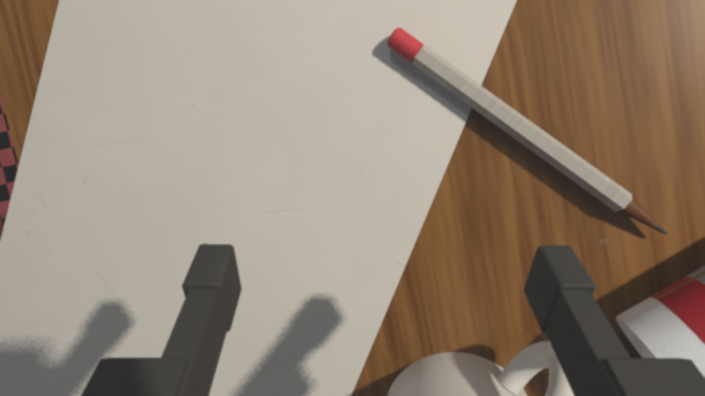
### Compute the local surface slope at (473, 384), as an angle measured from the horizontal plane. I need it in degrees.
90°

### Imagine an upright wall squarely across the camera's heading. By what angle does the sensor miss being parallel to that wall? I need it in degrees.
78°

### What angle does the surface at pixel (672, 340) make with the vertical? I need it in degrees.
44°

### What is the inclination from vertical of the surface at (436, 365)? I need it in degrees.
0°

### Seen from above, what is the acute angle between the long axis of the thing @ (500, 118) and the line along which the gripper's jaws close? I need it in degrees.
36°

